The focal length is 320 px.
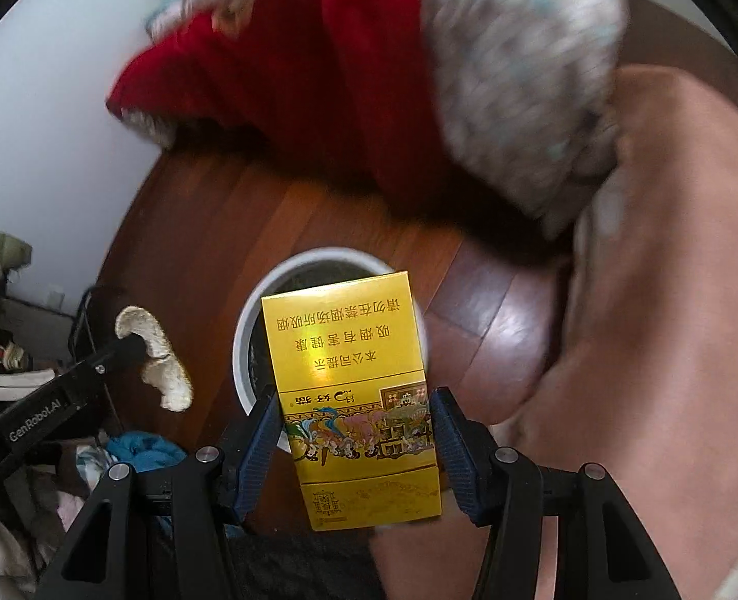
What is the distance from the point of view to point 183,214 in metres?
0.958

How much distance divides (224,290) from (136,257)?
0.623 meters

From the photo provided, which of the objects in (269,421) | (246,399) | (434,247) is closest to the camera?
(269,421)

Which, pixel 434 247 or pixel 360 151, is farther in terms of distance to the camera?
pixel 434 247

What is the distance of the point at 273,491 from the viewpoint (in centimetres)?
58.7

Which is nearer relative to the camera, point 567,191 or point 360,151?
point 567,191

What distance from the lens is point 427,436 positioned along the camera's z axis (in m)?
0.113

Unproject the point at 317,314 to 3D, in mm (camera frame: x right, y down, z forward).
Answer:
(-19, 5, 118)

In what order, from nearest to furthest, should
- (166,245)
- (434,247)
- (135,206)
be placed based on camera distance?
(434,247), (166,245), (135,206)

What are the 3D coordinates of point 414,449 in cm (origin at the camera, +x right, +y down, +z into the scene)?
(1.8, 5.7, 11.1)

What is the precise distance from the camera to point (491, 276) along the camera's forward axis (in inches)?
22.07

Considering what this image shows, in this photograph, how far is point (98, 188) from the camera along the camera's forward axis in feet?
2.987

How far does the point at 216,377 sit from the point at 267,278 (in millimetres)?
476

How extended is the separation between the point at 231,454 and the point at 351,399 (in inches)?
1.97

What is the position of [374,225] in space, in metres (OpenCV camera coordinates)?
(0.013, -0.162, 0.673)

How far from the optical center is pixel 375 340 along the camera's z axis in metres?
0.116

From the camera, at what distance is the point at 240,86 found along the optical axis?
1.584 ft

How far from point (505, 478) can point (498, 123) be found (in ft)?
1.189

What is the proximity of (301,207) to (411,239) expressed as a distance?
0.301 meters

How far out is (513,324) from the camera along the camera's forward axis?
52.7 cm

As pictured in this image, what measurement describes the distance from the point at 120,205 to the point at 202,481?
152.4cm

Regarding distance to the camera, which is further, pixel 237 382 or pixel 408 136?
pixel 408 136

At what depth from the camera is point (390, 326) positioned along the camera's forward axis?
11.7 centimetres
